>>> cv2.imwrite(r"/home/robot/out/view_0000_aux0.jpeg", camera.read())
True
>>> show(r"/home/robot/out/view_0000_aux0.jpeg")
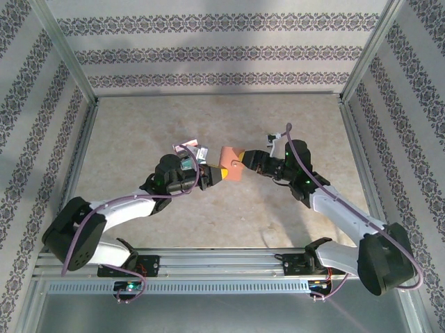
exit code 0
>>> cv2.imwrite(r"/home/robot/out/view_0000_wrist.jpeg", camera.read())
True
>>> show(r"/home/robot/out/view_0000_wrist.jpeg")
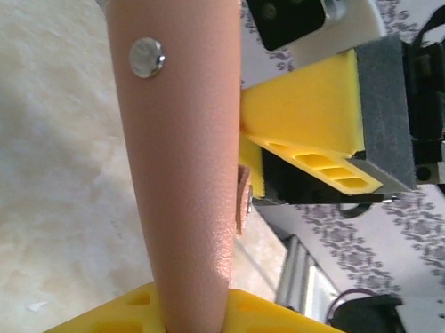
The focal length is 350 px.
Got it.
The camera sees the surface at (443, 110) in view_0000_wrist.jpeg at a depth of 14.6 cm.
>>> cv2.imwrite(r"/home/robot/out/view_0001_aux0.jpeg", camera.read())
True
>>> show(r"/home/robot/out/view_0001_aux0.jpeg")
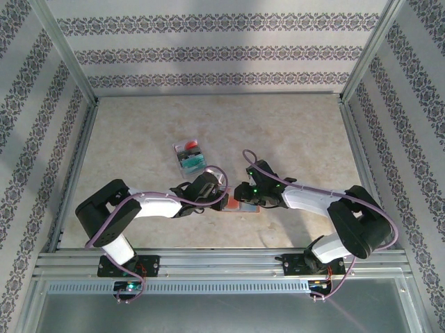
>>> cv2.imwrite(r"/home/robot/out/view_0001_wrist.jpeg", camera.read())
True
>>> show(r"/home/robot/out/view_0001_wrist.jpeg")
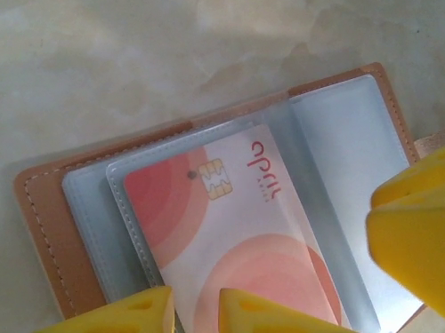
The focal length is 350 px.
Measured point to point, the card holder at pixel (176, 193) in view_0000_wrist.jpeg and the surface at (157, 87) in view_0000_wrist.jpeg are 1.9 cm apart.
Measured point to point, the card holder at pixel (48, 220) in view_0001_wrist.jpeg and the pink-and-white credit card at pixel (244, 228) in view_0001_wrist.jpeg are 5.8 cm apart.
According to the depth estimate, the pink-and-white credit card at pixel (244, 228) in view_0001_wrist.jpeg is 11.1 cm from the camera.
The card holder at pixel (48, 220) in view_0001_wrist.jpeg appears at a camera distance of 9.2 cm.
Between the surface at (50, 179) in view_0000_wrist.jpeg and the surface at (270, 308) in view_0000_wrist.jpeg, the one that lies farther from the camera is the surface at (50, 179) in view_0000_wrist.jpeg.
